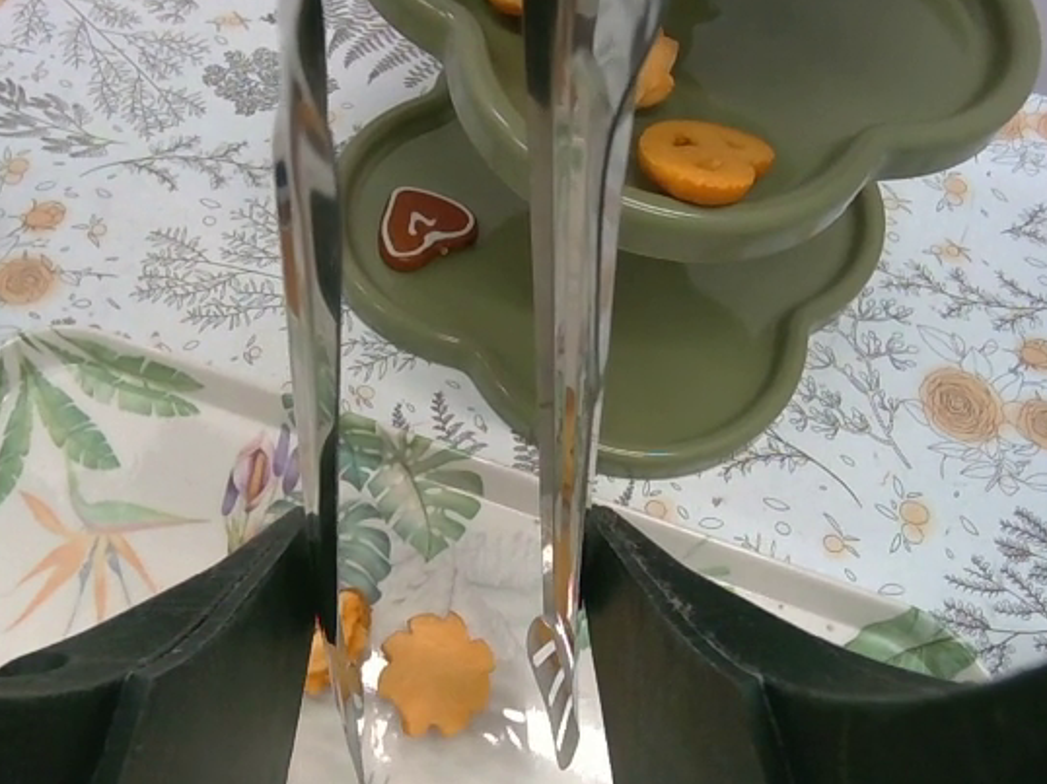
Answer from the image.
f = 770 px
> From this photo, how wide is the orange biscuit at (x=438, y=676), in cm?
approximately 4.1 cm
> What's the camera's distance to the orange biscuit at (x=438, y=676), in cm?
approximately 27.9 cm
